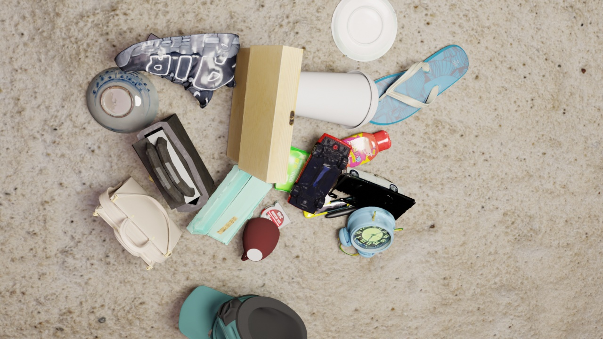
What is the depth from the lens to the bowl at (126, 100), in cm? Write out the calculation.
Opposite edges: (86, 100), (158, 100)
Actual span across the line of sight: about 15.5 cm
Apparent span = 158 - 86 = 72 px
Focal length: about 430 px
Depth = focal length * actual span / apparent span = 430 * 15.5 / 72 = 92.6 cm
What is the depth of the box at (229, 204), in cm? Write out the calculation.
Opposite edges: (244, 171), (195, 234)
Actual span across the line of sight: about 18.5 cm
Apparent span = sqrt((244 - 195)^2 + (234 - 171)^2) = 80 px
Depth = focal length * actual span / apparent span = 430 * 18.5 / 80 = 99.4 cm
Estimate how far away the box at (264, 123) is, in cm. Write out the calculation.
Opposite edges: (273, 45), (255, 176)
Actual span across the line of sight: about 26.9 cm
Apparent span = sqrt((273 - 255)^2 + (176 - 45)^2) = 132 px
Depth = focal length * actual span / apparent span = 430 * 26.9 / 132 = 87.6 cm
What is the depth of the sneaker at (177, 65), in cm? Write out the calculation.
Opposite edges: (114, 60), (236, 60)
Actual span across the line of sight: about 25.3 cm
Apparent span = 236 - 114 = 122 px
Depth = focal length * actual span / apparent span = 430 * 25.3 / 122 = 89.2 cm
